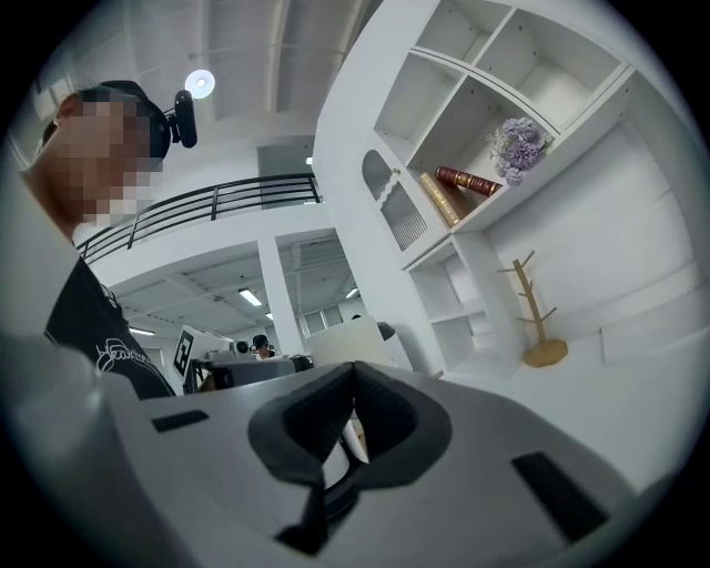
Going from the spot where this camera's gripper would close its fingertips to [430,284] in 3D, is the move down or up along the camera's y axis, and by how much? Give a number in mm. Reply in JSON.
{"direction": "up", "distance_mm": 41}

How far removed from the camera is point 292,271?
2.942 meters

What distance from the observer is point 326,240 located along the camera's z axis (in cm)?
251.1

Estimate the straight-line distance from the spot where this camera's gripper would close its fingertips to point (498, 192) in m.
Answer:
0.505

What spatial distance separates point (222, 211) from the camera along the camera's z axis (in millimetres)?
1889

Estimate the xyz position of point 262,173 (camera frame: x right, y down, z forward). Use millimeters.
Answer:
(-2063, -2412, 3074)

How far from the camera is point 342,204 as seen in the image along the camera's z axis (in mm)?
1764

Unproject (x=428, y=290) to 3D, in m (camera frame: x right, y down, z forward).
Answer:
(0.328, 0.037, 0.711)

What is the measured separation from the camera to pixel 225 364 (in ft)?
0.456

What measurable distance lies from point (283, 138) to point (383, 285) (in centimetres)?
369.6

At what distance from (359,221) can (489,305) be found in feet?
4.281

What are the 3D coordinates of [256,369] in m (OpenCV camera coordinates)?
(-0.095, 0.086, 0.138)

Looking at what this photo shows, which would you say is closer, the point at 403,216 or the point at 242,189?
the point at 403,216

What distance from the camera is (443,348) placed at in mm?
632

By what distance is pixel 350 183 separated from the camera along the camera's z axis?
1.488 meters

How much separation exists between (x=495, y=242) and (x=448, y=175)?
0.326 m

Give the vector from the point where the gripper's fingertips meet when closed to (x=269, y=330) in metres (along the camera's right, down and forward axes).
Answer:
(-2.734, 1.485, 4.787)

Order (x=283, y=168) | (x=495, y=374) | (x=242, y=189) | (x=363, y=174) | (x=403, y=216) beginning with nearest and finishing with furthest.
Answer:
(x=495, y=374)
(x=403, y=216)
(x=363, y=174)
(x=242, y=189)
(x=283, y=168)

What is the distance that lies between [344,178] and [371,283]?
1115 millimetres

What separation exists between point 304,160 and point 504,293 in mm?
4249

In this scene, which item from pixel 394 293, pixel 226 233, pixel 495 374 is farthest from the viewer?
pixel 226 233

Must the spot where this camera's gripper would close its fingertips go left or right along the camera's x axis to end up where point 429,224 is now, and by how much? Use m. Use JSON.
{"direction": "right", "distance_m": 0.264}

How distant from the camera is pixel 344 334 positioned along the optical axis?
0.160 meters

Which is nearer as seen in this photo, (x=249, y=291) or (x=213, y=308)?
(x=249, y=291)

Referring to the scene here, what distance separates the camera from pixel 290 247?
2239 millimetres

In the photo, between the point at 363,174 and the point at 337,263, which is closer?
the point at 363,174

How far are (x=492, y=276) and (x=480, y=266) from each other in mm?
64
